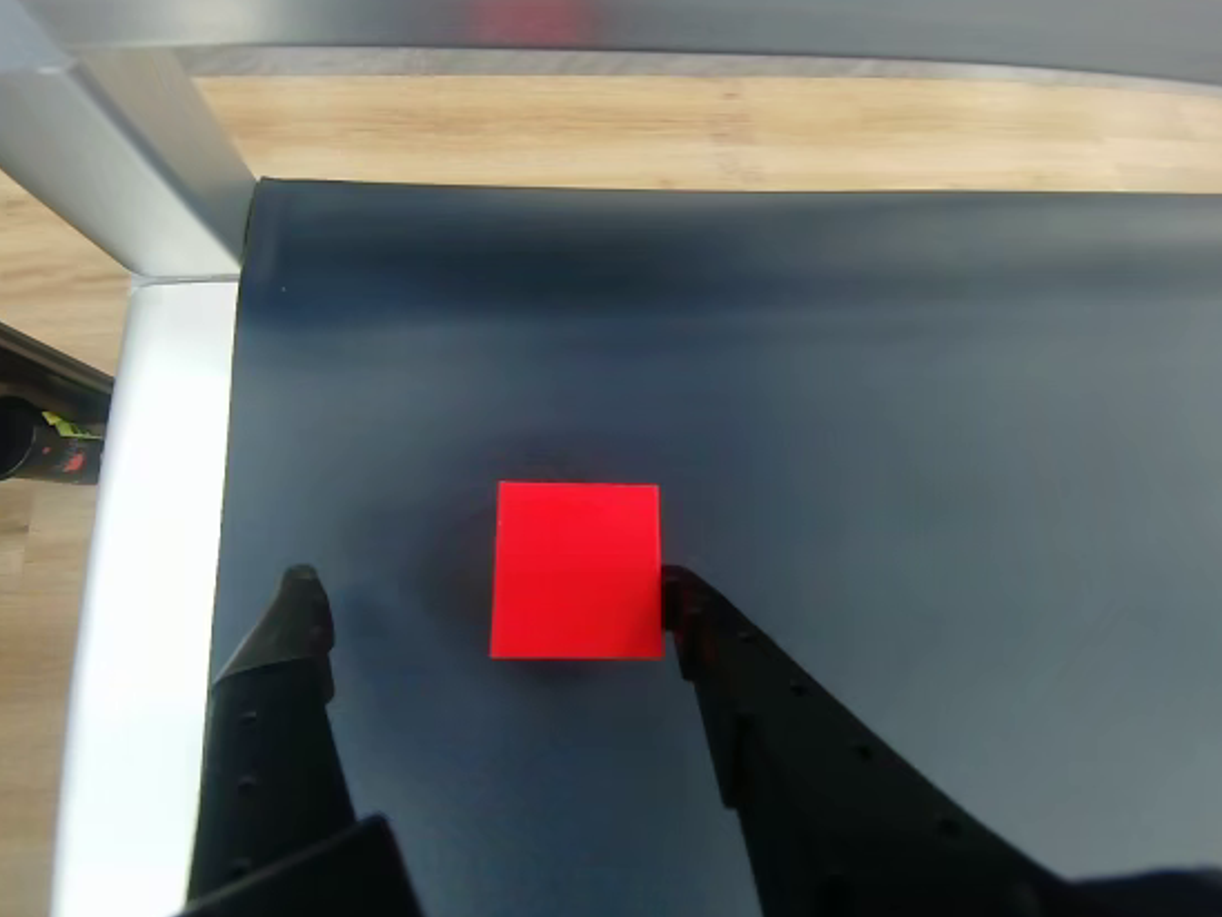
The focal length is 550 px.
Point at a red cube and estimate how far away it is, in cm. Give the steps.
Location: (579, 546)
Edge pixels: (576, 484), (576, 657)
Span in the image = 657 - 484 = 173 px
Physical span ≈ 3.3 cm
Depth = focal length · physical span / span in the image = 550 · 3.3 / 173 = 10.5 cm
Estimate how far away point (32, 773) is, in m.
0.732
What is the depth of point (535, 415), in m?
0.134
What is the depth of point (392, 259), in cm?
14.1
